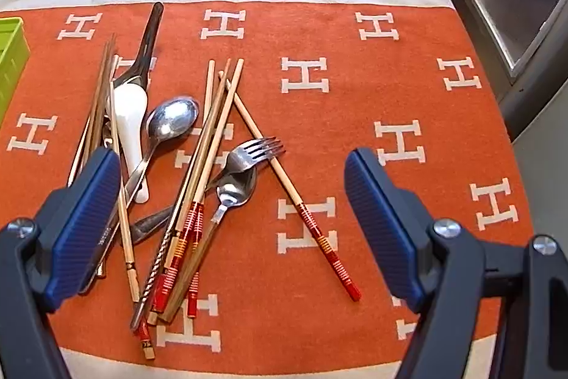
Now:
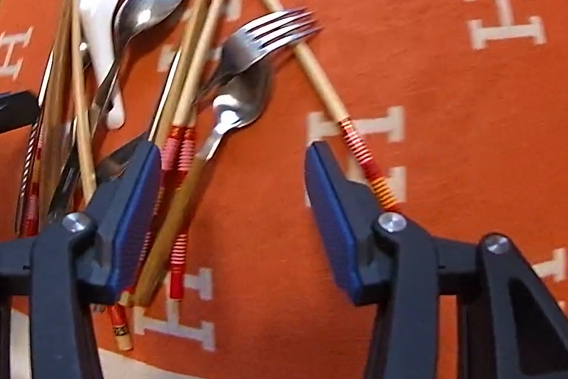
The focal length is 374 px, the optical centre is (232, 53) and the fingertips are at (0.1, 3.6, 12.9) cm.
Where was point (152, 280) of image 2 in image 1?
[175, 305]
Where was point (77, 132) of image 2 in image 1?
[119, 205]
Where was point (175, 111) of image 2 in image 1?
[194, 193]
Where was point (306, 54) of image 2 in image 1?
[277, 165]
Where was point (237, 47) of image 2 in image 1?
[234, 158]
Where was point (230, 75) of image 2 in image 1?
[229, 173]
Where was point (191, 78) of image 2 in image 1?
[205, 173]
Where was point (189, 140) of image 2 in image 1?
[200, 212]
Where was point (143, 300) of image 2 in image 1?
[167, 320]
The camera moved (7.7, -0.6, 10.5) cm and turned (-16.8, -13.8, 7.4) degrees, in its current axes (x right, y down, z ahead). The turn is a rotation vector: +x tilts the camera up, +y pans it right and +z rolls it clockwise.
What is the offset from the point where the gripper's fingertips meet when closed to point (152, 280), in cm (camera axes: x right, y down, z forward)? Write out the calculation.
Same point in image 1: (175, 305)
Lens distortion: large, but it has little effect on this depth
Without the rotation = (175, 305) rotated by (16.8, 13.8, -7.4) degrees = (290, 168)
Disparity in x = 290 − 152 = 138 px
Pixels from centre = 290 − 232 = 58 px
Depth = (focal length × move right − pixels from centre × move ahead) / disparity = (374 × 7.7 − 58 × 10.5) / 138 = (2879.8 − 609) / 138 = 2270.8 / 138 = 16.5 cm
Right of the camera ≈ -4.1 cm
Down from the camera ≈ 11.8 cm
Offset = (right, down, depth) − fingertips = (-4.1, 11.8, 16.5) − (0.1, 3.6, 12.9) = (-4.2, 8.2, 3.6) cm
Between the fingers? no
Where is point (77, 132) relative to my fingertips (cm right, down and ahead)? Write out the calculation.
Same point in image 1: (119, 205)
Lens distortion: large, but it has little effect on this depth
Without the rotation = (119, 205) rotated by (16.8, 13.8, -7.4) degrees = (229, 91)
Disparity in x = 229 − 77 = 152 px
Pixels from centre = 229 − 232 = -3 px
Depth = (focal length × move right − pixels from centre × move ahead) / disparity = (374 × 7.7 − (-3) × 10.5) / 152 = (2879.8 − (-31.5)) / 152 = 2911.3 / 152 = 19.2 cm
Right of the camera ≈ -8.6 cm
Down from the camera ≈ 4.4 cm
Offset = (right, down, depth) − fingertips = (-8.6, 4.4, 19.2) − (0.1, 3.6, 12.9) = (-8.7, 0.8, 6.3) cm
Between the fingers? no
